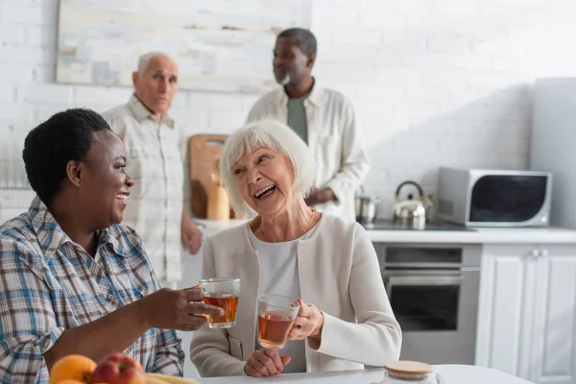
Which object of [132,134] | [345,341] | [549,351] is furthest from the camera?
[549,351]

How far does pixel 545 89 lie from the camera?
448 cm

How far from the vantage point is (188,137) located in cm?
399

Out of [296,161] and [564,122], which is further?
[564,122]

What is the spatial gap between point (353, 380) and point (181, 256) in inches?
79.9

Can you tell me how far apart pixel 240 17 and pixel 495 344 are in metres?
2.22

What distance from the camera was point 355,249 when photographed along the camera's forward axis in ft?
6.50

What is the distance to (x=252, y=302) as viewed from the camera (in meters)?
1.96

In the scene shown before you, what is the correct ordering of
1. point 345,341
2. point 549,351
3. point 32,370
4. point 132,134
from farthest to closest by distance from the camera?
point 549,351, point 132,134, point 345,341, point 32,370

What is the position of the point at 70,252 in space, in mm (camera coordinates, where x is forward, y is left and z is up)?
(1602, 465, -128)

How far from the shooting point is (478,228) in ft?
13.4

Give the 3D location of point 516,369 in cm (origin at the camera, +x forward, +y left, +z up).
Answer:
(404, -124, -96)

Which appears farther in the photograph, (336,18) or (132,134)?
(336,18)

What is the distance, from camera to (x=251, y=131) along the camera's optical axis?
6.61 ft

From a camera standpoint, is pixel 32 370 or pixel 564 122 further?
pixel 564 122

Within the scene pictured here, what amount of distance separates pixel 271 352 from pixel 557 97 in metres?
3.31

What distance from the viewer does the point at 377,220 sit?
431 centimetres

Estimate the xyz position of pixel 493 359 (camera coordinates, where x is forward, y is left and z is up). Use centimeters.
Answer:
(399, -110, -89)

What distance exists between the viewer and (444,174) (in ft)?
14.4

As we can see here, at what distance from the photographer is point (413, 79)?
4.38 meters

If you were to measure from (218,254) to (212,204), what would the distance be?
1.88 meters

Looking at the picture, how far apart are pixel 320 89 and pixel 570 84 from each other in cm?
164

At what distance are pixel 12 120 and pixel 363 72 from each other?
192 cm
